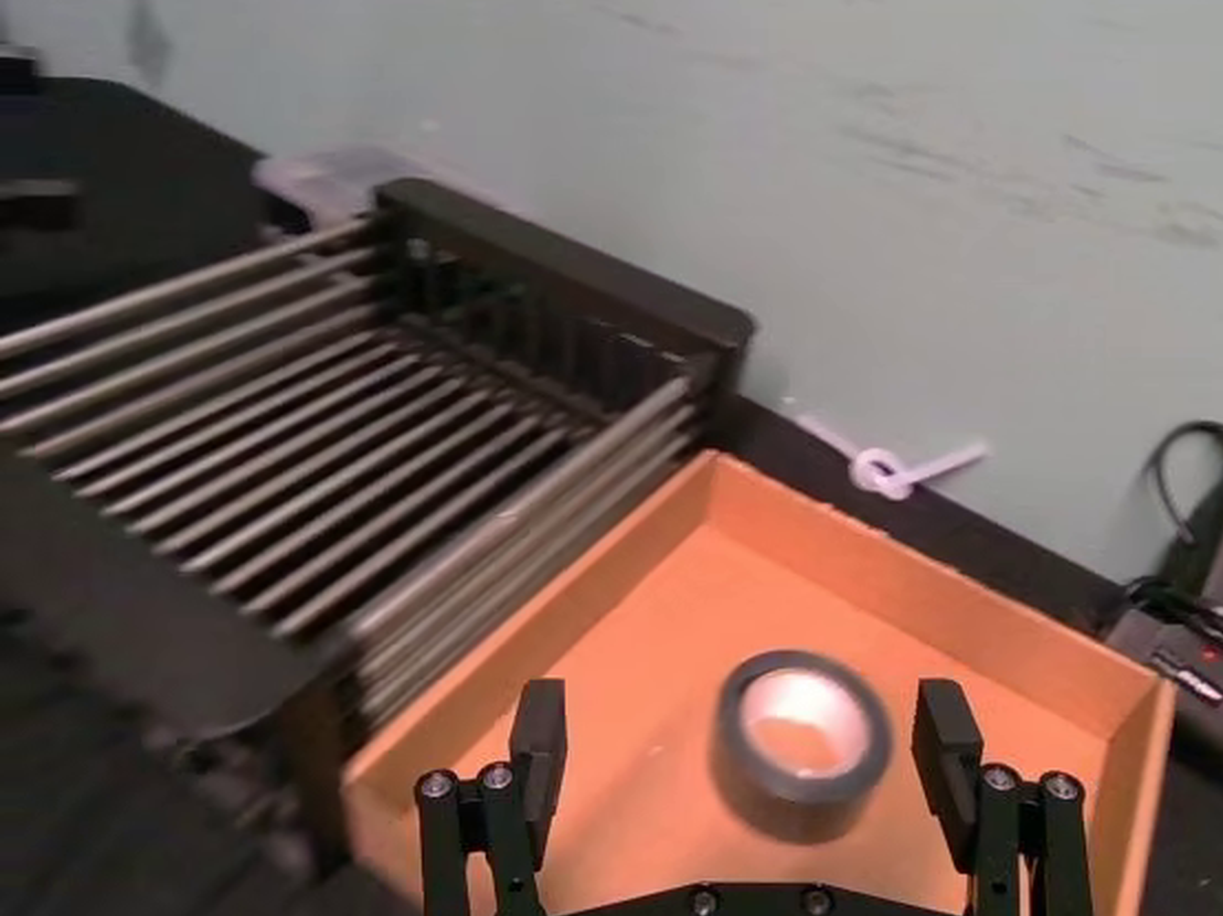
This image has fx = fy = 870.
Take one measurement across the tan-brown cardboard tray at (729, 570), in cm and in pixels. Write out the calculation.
True span ≈ 23.7 cm
Opposite edges: (455, 667), (1169, 730)
Apparent span = sqrt((1169 - 455)^2 + (730 - 667)^2) = 717 px
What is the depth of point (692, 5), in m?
0.416
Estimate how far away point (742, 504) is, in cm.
38.5
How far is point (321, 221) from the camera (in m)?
0.508
